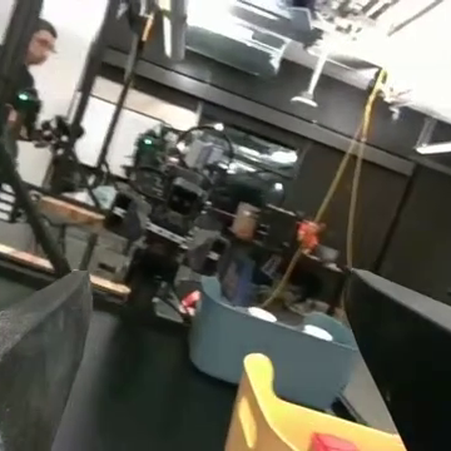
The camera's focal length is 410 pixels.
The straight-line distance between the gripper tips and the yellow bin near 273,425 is 23.9 centimeters.
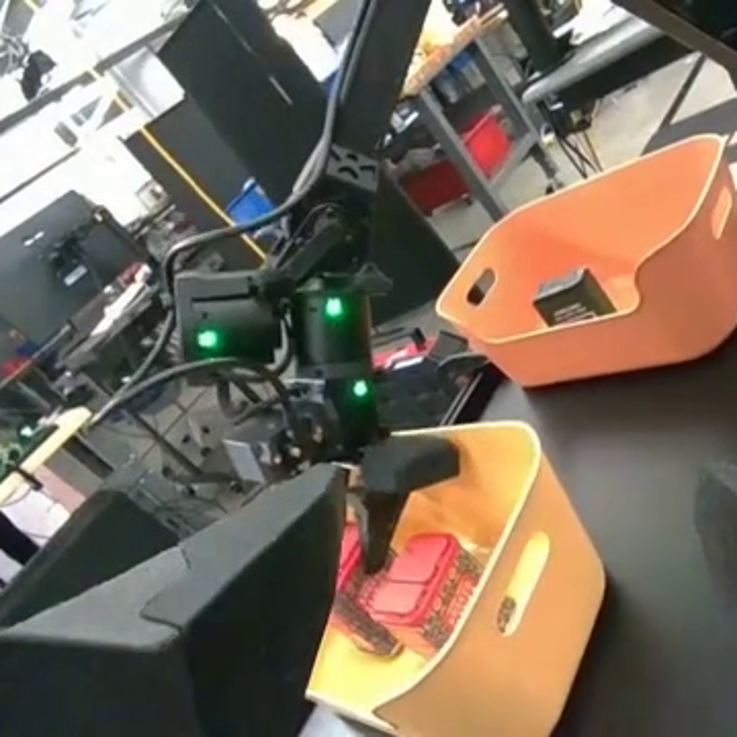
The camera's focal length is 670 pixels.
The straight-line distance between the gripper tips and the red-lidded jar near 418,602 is 32.4 centimeters.
